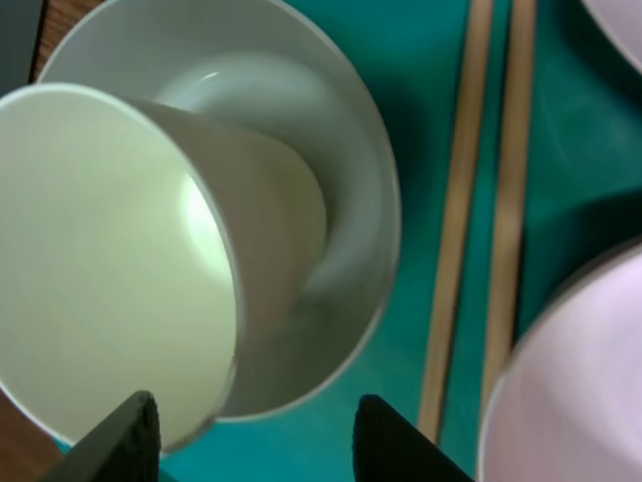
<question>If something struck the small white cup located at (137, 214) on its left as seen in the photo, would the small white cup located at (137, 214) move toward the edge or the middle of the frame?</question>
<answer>the middle</answer>
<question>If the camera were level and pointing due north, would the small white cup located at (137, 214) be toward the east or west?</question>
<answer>west</answer>
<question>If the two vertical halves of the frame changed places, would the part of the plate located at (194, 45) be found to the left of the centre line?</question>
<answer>no</answer>
